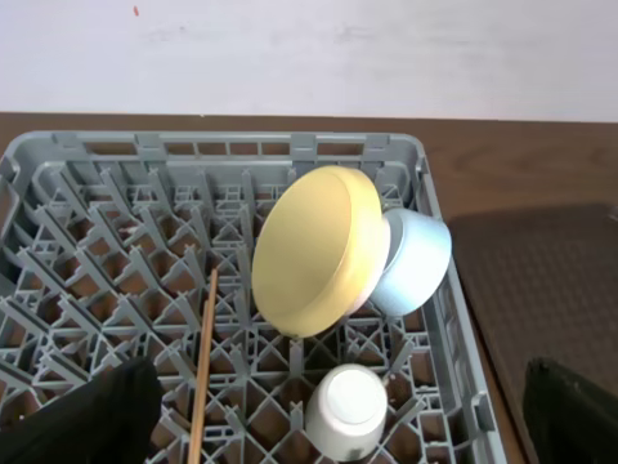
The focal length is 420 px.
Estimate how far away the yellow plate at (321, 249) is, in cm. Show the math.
Physical size ≈ 16.8 cm
Edge pixels: (271, 324), (366, 176)
Apparent size = √((366 − 271)² + (324 − 176)²) = 176 px
Distance from the camera = focal length × physical size / apparent size = 420 × 16.8 / 176 = 40.1 cm
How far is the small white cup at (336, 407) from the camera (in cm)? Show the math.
Physical size ≈ 6.2 cm
Edge pixels: (311, 397), (382, 427)
Apparent size = √((382 − 311)² + (427 − 397)²) = 77 px
Distance from the camera = focal length × physical size / apparent size = 420 × 6.2 / 77 = 33.8 cm
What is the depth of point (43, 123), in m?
0.626
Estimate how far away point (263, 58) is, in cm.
60.0
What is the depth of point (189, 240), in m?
0.517
